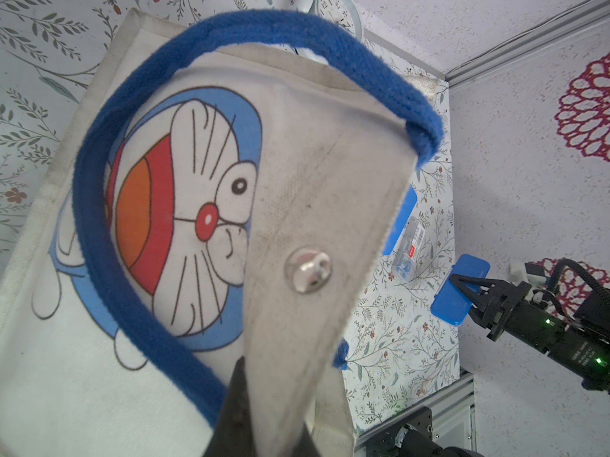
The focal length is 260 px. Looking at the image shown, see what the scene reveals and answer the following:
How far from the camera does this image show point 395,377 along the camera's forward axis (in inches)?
21.42

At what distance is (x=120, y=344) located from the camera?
0.121 m

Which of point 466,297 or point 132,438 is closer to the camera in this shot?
point 132,438

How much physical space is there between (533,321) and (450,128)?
51.4 centimetres

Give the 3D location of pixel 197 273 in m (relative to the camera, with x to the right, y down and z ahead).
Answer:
(-0.052, 0.020, 0.116)

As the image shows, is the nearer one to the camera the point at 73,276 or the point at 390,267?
the point at 73,276

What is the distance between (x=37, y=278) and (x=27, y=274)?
12mm

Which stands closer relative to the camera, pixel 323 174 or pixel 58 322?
pixel 323 174

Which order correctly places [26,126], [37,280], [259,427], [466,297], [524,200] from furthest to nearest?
[524,200]
[466,297]
[26,126]
[37,280]
[259,427]

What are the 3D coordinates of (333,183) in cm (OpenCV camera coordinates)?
(0.9, -1.5, 9.3)

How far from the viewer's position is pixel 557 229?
0.639 m

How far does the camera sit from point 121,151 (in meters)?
0.137

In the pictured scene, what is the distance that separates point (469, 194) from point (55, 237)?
857mm

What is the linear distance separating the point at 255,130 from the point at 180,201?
0.167 ft

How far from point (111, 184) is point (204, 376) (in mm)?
114

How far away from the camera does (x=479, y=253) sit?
74.3cm

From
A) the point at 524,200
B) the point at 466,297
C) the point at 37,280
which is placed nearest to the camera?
the point at 37,280

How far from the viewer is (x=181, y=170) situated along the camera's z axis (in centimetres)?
12.7

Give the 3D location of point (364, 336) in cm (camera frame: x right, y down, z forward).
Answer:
(10.4, 18.3, 48.9)

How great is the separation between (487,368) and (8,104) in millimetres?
1011

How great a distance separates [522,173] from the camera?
26.72 inches

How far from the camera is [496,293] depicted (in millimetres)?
496

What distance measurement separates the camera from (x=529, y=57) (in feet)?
2.183
